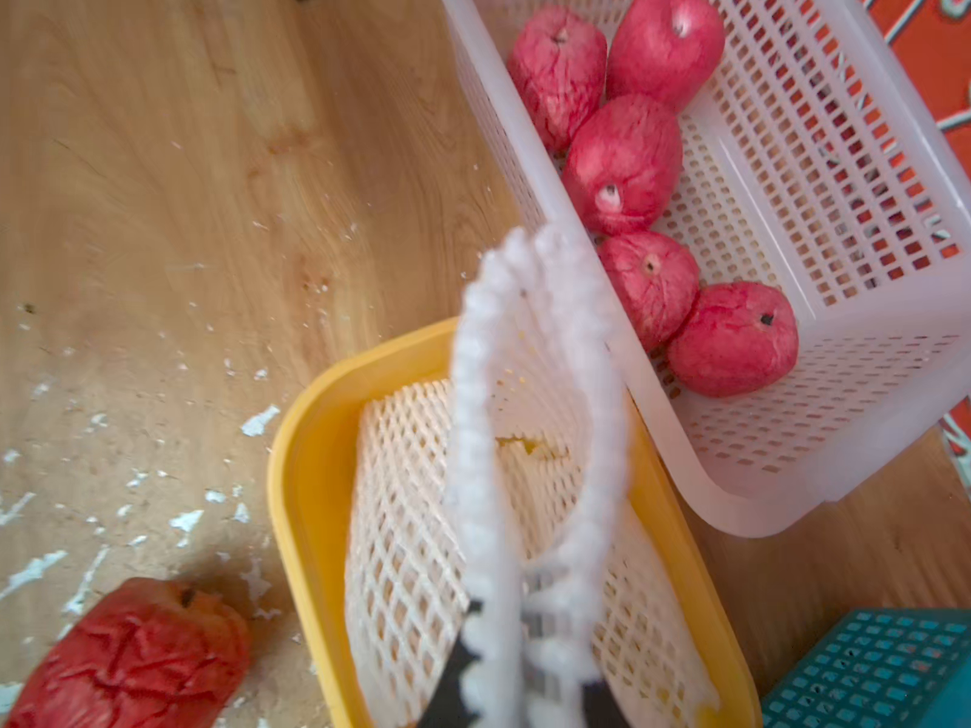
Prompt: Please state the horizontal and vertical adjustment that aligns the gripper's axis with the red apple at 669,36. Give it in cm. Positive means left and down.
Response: (-9, -14)

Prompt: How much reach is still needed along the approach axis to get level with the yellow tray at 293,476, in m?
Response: 0.07

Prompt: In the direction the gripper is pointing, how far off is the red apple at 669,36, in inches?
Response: 10

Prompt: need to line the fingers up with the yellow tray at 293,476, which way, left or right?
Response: left

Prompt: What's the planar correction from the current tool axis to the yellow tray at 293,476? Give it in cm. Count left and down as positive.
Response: (10, 3)

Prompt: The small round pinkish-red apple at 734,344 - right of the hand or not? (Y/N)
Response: Y.

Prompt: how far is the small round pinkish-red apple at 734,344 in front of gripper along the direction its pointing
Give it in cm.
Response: 15

